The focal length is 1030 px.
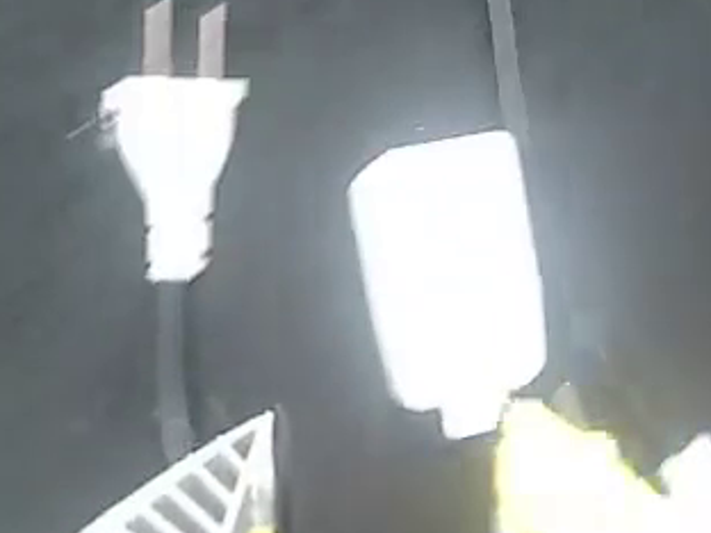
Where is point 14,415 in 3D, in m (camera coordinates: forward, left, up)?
(0.202, 0.065, -0.029)

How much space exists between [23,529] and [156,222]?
64mm

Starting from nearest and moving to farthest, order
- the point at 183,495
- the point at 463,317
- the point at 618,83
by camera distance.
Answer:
the point at 183,495 → the point at 463,317 → the point at 618,83

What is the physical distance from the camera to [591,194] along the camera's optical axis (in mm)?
217

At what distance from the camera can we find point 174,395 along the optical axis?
0.20 m

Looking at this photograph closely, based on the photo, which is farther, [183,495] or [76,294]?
[76,294]

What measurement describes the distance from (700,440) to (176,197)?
0.391 ft

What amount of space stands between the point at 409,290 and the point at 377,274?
1.1 cm

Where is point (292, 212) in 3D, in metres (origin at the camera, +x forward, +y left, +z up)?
(0.211, 0.013, 0.011)

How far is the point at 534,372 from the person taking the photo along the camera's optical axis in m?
0.21

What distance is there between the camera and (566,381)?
0.21m

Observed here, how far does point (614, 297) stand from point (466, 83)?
5.5 cm

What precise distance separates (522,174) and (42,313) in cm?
10.1

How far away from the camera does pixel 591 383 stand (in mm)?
213

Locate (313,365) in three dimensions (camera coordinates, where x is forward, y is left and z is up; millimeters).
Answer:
(208, 8, -20)

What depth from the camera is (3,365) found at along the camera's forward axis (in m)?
0.20

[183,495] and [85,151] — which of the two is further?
[85,151]

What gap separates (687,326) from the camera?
217 mm

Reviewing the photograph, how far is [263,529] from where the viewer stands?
0.379ft

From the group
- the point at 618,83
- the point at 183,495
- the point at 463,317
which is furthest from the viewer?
the point at 618,83

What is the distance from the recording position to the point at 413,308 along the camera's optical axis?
19.6 cm

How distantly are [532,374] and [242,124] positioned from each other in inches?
3.05

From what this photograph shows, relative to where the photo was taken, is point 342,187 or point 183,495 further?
point 342,187
